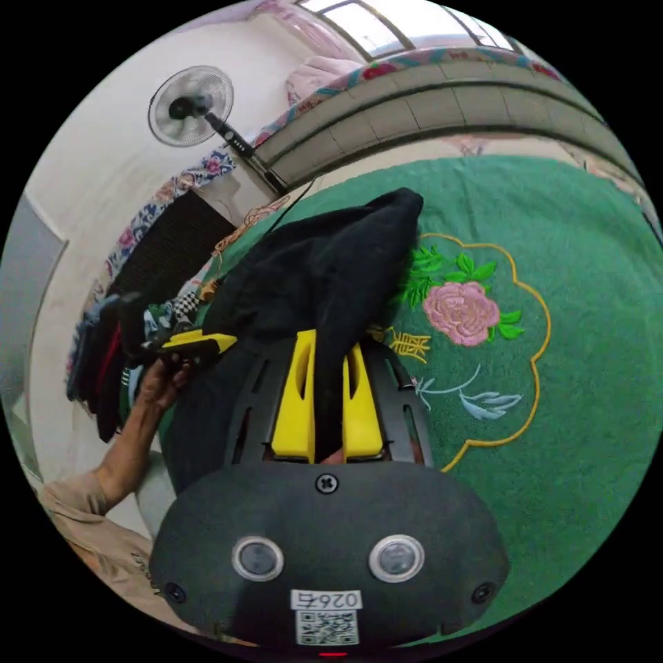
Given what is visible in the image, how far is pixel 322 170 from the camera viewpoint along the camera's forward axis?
116.0 cm

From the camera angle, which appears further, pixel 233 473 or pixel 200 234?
pixel 200 234

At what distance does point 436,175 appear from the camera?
9.34 inches

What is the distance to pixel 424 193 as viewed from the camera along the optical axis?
240 mm

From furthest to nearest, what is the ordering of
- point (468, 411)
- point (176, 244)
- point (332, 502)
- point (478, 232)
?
point (176, 244)
point (478, 232)
point (468, 411)
point (332, 502)

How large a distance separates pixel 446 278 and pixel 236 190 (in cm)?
181.3

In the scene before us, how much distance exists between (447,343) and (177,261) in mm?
1535

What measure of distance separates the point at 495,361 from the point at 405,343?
0.296 ft

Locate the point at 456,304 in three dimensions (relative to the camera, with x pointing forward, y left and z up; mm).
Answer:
(172, -128, 32)

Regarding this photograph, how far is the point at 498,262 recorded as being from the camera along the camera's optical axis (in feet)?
0.511

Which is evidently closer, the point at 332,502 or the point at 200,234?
the point at 332,502

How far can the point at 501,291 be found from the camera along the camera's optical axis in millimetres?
146

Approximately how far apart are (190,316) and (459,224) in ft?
2.922

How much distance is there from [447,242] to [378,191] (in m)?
0.198

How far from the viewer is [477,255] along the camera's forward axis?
0.572 ft

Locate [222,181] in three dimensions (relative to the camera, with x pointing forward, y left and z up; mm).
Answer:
(1122, 891, 1245)

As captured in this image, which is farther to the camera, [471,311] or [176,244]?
[176,244]

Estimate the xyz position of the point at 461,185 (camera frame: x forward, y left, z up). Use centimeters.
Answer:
(20.0, -19.8, 22.8)

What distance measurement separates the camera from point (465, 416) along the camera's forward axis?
0.426ft

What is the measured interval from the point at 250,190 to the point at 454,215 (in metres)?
1.800

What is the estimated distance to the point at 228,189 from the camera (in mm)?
1185

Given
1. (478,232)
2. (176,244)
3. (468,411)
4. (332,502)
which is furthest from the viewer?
(176,244)

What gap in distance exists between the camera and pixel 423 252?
0.727 feet
